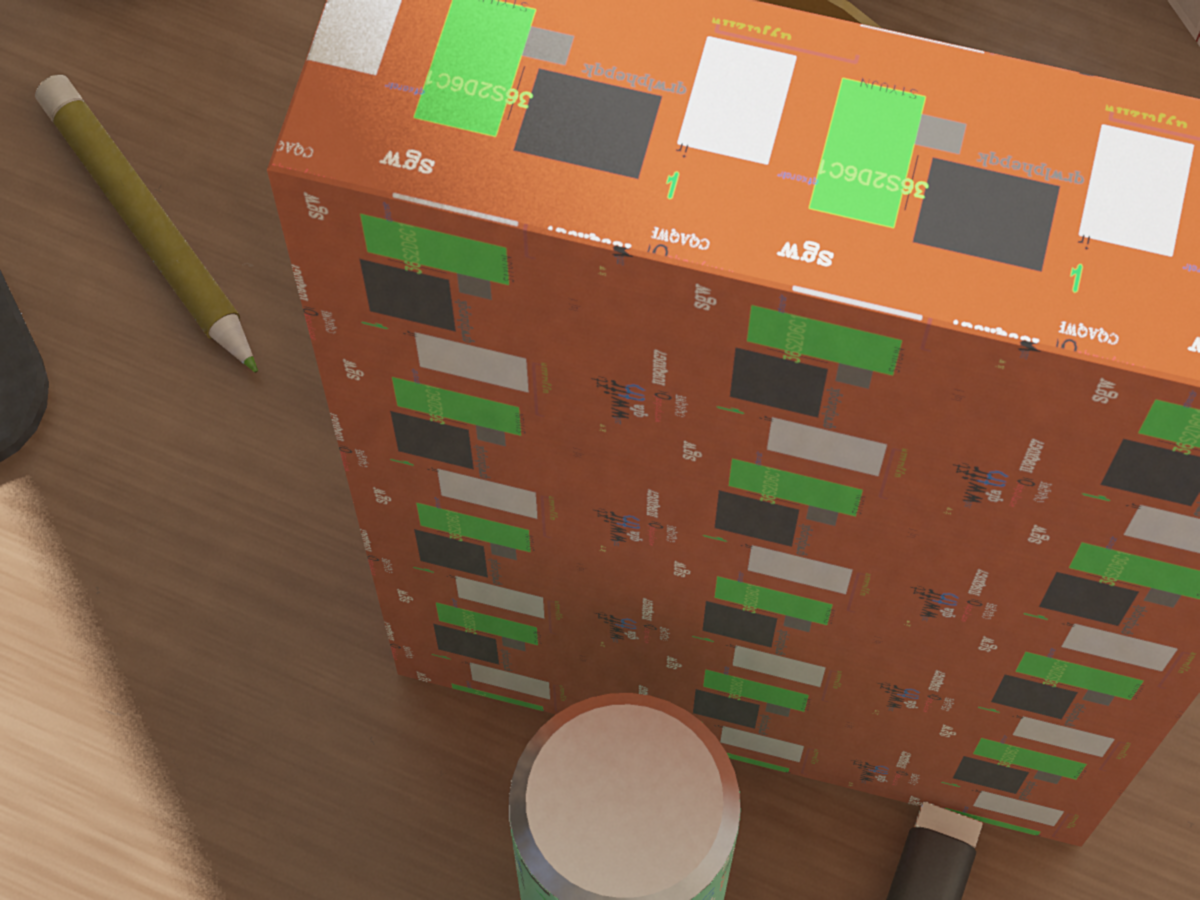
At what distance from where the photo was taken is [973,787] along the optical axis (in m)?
0.672

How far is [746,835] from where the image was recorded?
2.297 ft

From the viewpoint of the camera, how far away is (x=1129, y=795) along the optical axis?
0.704 metres

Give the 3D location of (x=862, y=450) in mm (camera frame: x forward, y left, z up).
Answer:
(484, -51, 0)

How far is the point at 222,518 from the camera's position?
737 mm

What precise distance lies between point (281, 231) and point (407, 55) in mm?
332

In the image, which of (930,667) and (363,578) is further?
(363,578)

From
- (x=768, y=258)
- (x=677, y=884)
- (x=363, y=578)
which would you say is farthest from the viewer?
(x=363, y=578)

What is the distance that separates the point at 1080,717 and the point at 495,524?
0.148 meters

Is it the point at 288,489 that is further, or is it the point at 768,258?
the point at 288,489

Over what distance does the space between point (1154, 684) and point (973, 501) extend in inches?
3.78

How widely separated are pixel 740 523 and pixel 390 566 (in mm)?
123

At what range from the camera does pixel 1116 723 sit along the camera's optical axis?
594mm

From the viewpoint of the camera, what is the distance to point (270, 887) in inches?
27.36

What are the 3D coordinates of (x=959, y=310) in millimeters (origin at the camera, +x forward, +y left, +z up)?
(427, -62, 24)

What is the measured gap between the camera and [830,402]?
46.8 cm

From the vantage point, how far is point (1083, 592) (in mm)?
522
